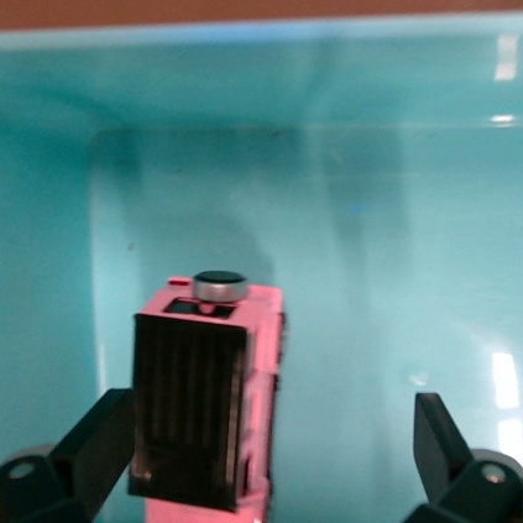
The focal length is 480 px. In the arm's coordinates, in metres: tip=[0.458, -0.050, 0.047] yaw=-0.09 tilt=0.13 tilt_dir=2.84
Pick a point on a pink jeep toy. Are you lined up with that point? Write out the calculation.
Pink jeep toy: at (207, 406)
Where the gripper would land: (293, 366)
Gap right in the picture ~ -0.021 m
Gap up in the picture ~ 0.003 m
Picture right, in the arm's axes = (cos(yaw), sin(yaw)) = (cos(-0.09), sin(-0.09)) = (0.996, -0.090)
Picture up, in the arm's axes = (-sin(yaw), cos(yaw)) = (0.090, 0.996)
Move = gap right * picture right + gap up * picture up = -0.021 * (0.996, -0.090) + 0.003 * (0.090, 0.996) = (-0.021, 0.005) m
Target = tip + move = (0.458, -0.050) + (-0.021, 0.005) = (0.437, -0.045) m
Distance to move = sqrt((-0.021)**2 + 0.005**2) = 0.022 m
Lined up (within 0.02 m)? 0.022 >= 0.02, so no
